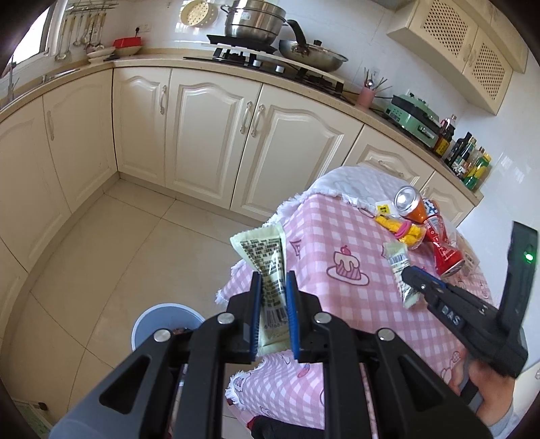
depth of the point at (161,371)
4.7 cm
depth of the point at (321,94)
61.6 cm
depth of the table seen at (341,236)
24.1 cm
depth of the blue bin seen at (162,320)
53.6 cm
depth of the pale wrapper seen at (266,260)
12.6 cm
